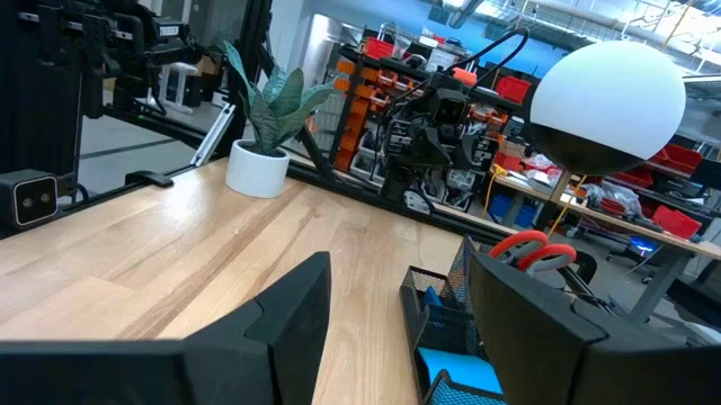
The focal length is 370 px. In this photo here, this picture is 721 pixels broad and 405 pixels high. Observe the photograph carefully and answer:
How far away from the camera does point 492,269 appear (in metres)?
0.091

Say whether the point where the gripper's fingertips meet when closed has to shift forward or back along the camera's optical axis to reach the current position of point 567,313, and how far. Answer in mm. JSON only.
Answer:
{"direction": "back", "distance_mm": 42}

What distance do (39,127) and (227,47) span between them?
0.880 ft

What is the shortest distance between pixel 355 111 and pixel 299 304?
2528 mm

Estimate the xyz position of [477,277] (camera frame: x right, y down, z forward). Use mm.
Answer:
(30, 20, 98)

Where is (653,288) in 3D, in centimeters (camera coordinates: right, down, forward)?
(209.5, 61.0, 260.6)

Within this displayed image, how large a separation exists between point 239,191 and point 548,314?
1.942 ft

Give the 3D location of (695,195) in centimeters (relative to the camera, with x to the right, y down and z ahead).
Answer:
(325.0, -8.8, 353.7)

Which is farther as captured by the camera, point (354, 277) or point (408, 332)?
point (354, 277)

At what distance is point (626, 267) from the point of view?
3.890m

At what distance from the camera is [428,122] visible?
60.6cm

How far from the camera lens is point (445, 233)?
2.428ft

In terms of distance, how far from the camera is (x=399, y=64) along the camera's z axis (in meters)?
2.123

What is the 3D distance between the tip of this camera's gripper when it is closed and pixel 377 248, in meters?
0.471

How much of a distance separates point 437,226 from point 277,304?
707 mm

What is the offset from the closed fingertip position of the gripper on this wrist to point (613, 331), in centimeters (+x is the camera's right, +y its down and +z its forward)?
(3.1, 0.3, -4.9)

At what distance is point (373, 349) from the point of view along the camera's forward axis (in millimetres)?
357

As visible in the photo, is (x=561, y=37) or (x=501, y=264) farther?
(x=561, y=37)

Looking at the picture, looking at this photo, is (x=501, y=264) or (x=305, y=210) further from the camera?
(x=305, y=210)

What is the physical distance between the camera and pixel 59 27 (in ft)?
1.275

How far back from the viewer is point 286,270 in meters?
0.435

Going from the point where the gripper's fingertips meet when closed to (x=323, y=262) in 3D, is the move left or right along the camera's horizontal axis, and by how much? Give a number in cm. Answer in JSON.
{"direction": "left", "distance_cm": 2.1}

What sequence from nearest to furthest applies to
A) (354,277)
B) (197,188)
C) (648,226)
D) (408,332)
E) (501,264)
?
(501,264) < (408,332) < (354,277) < (197,188) < (648,226)

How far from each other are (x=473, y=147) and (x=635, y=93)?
0.220 meters

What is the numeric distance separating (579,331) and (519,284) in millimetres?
21

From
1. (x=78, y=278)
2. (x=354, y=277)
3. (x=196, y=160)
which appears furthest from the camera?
(x=196, y=160)

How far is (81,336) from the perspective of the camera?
268mm
